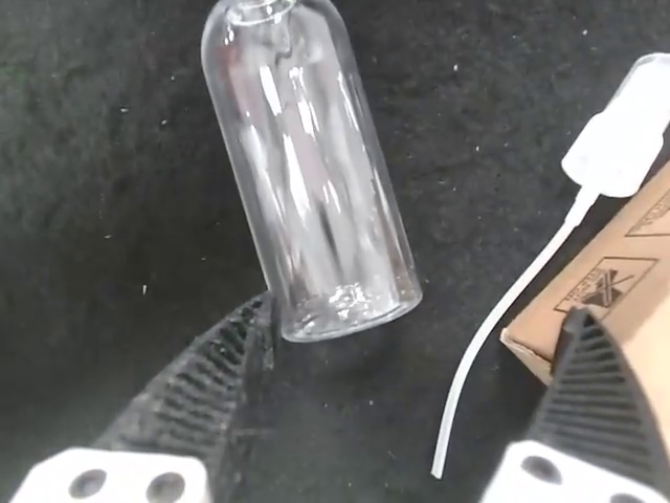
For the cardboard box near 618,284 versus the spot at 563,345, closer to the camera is the spot at 563,345.
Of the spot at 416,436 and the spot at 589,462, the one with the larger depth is the spot at 416,436.
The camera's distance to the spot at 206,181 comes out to 15.3 centimeters.
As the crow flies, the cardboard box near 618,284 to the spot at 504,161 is 5.1 centimeters.
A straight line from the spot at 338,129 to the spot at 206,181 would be 4.7 centimeters long.
